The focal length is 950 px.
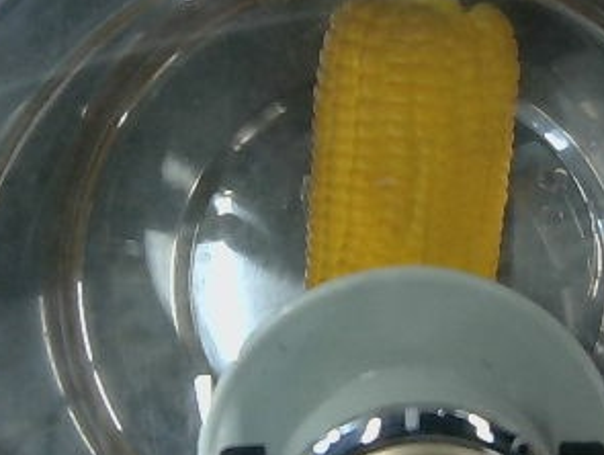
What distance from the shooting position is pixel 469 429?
13.5cm

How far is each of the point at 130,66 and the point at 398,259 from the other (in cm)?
7.8

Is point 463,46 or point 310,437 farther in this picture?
point 463,46

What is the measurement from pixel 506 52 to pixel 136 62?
3.48 inches

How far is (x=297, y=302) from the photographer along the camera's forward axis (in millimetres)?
156

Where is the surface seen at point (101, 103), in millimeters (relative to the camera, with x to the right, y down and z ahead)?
(-47, -29, 223)

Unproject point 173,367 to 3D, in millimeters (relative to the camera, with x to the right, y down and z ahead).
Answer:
(-37, 40, 280)

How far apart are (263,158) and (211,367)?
2.53 inches

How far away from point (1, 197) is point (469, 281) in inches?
4.31

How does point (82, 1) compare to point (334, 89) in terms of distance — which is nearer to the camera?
point (82, 1)

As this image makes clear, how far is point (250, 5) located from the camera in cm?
22.7

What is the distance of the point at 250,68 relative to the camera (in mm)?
262

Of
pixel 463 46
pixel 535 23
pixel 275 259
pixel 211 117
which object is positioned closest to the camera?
pixel 463 46

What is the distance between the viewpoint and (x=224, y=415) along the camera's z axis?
155 millimetres

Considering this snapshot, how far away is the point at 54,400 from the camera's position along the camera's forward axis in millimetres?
246

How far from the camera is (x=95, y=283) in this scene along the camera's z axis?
262 millimetres

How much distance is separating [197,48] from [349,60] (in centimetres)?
4.2

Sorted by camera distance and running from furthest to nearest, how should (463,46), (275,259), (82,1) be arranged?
(275,259), (463,46), (82,1)

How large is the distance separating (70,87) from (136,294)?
83mm

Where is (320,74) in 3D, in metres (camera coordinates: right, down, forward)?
(0.005, -0.038, 0.234)

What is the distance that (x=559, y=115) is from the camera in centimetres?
26.6

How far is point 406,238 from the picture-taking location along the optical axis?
227 mm

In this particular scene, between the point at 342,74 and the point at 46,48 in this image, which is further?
the point at 342,74
